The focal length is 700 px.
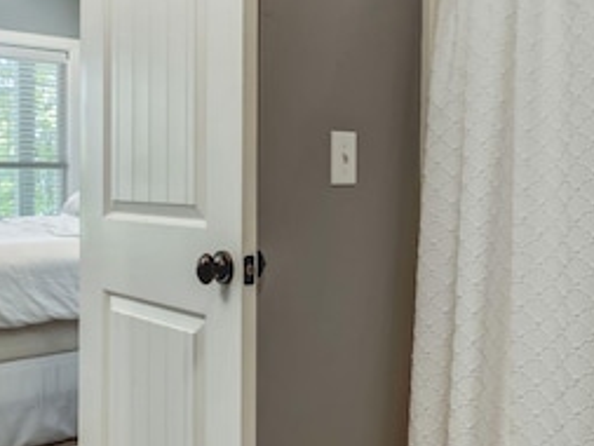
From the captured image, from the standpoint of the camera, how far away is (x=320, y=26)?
5.10 ft

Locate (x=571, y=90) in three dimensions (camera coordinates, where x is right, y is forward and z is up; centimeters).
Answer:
(57, 139, 27)

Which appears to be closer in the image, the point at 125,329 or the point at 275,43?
the point at 275,43

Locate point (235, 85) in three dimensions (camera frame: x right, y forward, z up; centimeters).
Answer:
(-11, 134, 26)

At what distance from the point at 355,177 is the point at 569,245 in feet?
1.66

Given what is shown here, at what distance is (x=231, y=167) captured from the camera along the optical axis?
1.35 meters

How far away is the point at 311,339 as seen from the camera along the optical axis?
1590mm

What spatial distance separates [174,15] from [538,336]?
1034 mm

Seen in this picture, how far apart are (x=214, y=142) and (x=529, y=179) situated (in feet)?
2.20

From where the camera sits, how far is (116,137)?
1.75 metres

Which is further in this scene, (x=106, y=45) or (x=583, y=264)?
(x=106, y=45)

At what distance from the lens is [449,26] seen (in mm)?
1637

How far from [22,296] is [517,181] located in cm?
220

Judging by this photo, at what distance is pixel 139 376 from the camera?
5.55 ft

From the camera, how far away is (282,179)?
152 centimetres

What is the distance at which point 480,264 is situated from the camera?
5.09ft

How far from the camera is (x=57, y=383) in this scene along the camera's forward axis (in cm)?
307

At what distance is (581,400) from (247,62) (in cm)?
94

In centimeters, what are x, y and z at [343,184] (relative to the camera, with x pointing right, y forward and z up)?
(11, 162, 9)

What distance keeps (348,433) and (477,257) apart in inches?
20.5

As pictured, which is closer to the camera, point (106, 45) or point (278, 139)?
point (278, 139)
